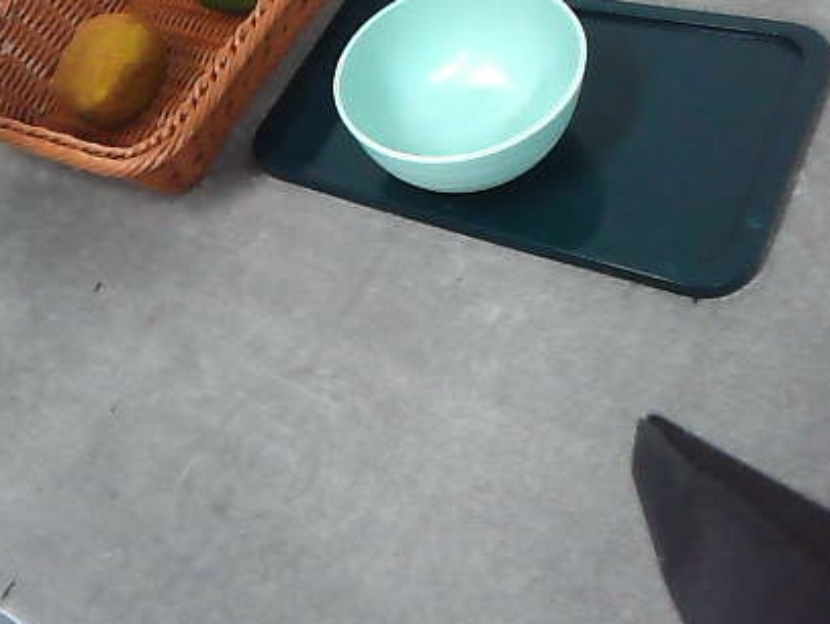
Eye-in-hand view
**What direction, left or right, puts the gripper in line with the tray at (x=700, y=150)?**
right

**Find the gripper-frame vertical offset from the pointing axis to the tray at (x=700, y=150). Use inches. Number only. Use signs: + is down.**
2.1

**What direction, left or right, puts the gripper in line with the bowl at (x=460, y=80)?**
right

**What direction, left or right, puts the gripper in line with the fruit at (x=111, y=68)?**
left

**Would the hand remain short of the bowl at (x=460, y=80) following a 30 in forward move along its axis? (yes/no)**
No.

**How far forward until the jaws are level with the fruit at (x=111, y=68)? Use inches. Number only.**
16.7

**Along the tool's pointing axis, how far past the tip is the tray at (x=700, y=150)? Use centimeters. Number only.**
31.6

